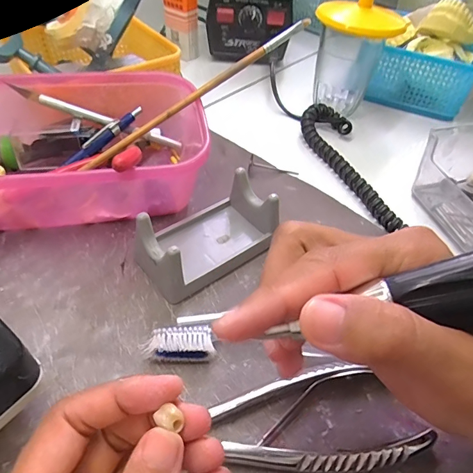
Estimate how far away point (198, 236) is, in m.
0.26
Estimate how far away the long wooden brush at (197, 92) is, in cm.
30.2
